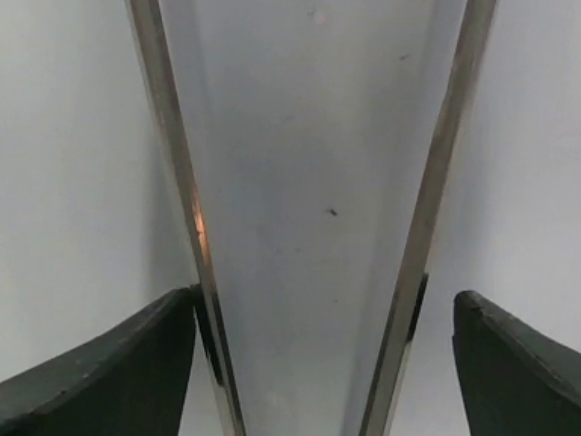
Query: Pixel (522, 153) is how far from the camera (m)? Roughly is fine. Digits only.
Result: 0.15
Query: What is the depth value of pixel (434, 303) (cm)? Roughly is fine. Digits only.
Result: 16
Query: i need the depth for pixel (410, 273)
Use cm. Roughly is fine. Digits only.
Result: 16
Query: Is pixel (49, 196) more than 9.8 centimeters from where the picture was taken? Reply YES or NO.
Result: YES
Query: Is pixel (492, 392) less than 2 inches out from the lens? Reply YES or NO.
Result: NO
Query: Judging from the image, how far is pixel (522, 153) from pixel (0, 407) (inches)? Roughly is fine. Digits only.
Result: 5
